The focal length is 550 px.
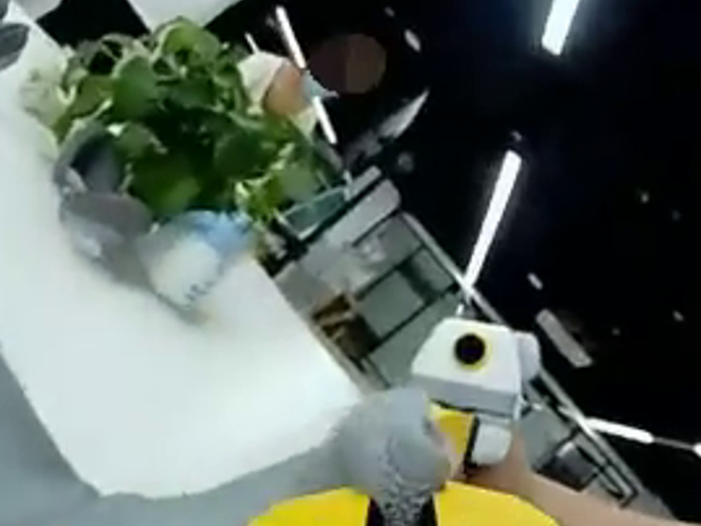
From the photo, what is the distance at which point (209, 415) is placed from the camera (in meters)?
0.583

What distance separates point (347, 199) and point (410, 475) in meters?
2.058

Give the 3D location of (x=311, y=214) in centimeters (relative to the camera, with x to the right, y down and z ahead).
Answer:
(-15.0, -18.1, 208.1)

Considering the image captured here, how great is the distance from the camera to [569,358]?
5.397 m

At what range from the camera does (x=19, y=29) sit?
18.98 inches

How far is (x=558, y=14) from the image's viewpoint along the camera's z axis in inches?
92.89

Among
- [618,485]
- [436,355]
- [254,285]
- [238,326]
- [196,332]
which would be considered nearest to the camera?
[436,355]

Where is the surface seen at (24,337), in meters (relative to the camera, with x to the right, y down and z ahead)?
(-0.243, 0.057, 0.356)

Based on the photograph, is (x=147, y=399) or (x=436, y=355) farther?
(x=147, y=399)

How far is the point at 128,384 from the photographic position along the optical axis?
468mm

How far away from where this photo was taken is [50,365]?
0.366m

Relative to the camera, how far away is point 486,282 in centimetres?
598.6

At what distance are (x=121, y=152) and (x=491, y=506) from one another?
2.137 feet

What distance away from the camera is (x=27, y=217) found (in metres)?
0.487

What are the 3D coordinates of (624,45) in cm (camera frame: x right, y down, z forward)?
(146.0, -117.8, 254.8)

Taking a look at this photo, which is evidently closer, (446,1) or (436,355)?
(436,355)

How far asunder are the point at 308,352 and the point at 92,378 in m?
1.054

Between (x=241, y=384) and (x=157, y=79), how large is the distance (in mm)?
432

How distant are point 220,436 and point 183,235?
0.864ft

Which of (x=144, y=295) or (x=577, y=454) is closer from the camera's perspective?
(x=144, y=295)

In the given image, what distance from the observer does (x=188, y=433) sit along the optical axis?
0.505m

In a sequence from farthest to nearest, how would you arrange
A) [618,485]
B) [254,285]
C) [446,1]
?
1. [618,485]
2. [446,1]
3. [254,285]

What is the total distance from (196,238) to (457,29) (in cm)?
358.6
